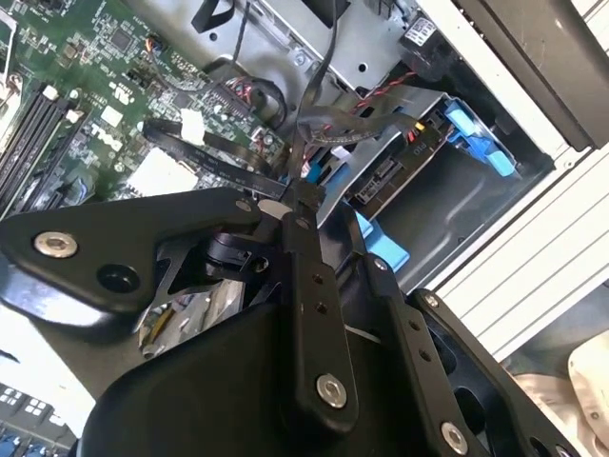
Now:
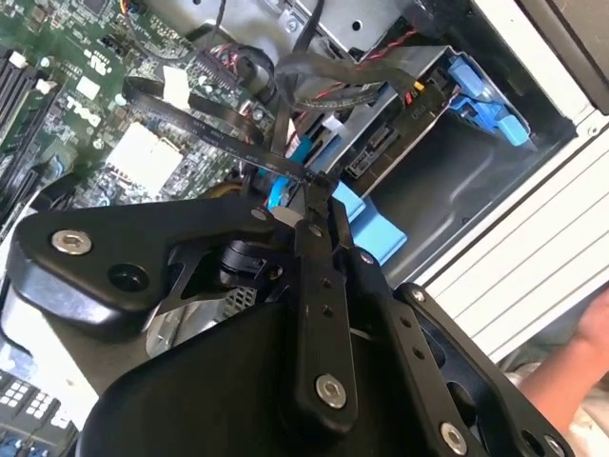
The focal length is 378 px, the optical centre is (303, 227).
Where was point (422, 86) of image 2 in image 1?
[422, 126]
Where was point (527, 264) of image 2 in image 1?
[518, 275]
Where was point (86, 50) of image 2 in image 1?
[111, 83]
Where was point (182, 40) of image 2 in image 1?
[200, 73]
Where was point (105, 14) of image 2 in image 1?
[130, 51]
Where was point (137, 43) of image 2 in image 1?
[159, 76]
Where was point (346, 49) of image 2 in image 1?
[353, 88]
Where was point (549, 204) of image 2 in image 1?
[537, 219]
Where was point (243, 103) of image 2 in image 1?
[254, 129]
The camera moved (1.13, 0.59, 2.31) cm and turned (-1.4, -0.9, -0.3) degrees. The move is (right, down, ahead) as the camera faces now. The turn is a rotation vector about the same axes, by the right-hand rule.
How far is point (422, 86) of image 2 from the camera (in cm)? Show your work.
In image 1: (422, 126)
Lens distortion: small
Corrected for the turn = (422, 126) rotated by (1.4, 0.9, 0.3) degrees = (430, 116)
Parallax in y = 116 - 86 = 30 px
Pixels from centre = 116 - 227 = -111 px
Depth = (focal length * move down - pixels from centre * move ahead) / parallax = (378 * 0.59 - (-111) * 2.31) / 30 = (223.02 - (-256.41)) / 30 = 479.43 / 30 = 16.0 cm
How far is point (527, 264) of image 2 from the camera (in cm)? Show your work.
In image 1: (518, 275)
Lens distortion: small
Corrected for the turn = (518, 275) rotated by (1.4, 0.9, 0.3) degrees = (525, 267)
Parallax in y = 267 - 264 = 3 px, too small to triangulate
Depth: about 39.0 cm
